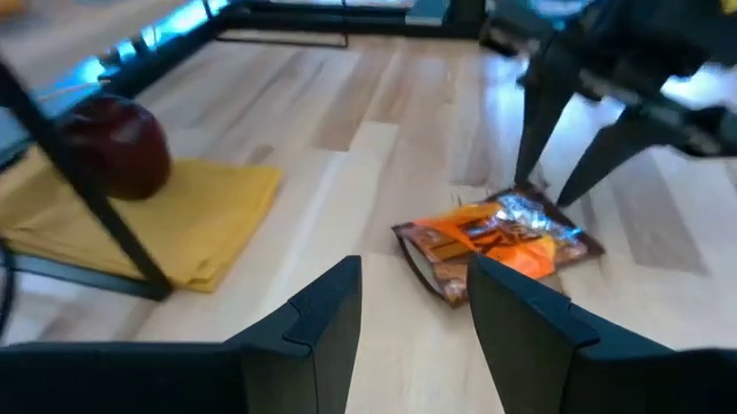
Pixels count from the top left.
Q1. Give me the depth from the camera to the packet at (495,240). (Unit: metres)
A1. I'd estimate 0.244 m.

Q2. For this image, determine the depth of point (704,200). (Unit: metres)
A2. The depth is 0.285 m.

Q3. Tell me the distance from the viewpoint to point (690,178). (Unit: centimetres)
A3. Maybe 30.4 cm.

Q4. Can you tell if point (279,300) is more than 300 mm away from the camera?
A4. no

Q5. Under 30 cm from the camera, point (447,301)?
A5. yes

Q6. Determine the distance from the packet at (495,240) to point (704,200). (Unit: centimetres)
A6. approx 18.3 cm

